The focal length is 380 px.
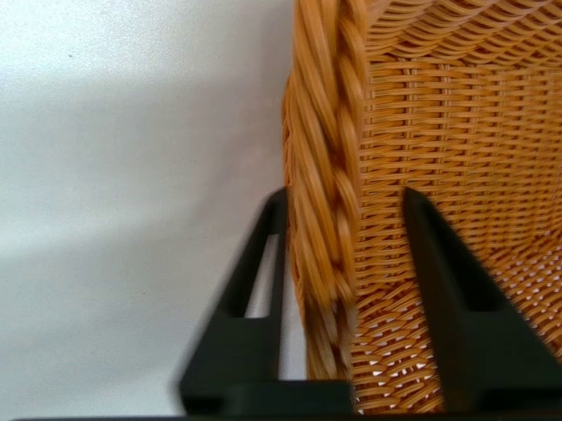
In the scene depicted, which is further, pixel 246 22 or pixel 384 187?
pixel 384 187

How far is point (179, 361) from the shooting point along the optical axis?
0.174 metres

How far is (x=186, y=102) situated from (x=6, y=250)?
3.06 inches

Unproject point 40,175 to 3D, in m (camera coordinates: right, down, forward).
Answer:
(-0.078, -0.011, 0.132)

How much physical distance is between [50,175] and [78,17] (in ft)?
0.166

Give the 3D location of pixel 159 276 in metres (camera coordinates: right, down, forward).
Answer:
(-0.049, 0.027, 0.159)

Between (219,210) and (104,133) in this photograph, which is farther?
(219,210)

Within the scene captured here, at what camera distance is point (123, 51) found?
13.1 cm

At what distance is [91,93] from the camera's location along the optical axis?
13.1 cm

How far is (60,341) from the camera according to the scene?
150 mm

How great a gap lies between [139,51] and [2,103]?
43 mm

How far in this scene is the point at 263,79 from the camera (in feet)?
0.498

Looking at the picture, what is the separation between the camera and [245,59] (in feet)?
0.482

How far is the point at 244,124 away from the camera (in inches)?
6.07

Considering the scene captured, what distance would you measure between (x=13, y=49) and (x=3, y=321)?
0.295 feet

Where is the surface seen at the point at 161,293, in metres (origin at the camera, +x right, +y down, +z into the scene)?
(-0.049, 0.034, 0.161)

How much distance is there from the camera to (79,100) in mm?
130

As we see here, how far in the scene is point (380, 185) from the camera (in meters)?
0.165

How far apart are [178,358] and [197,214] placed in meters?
0.068

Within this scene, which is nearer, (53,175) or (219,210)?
(53,175)
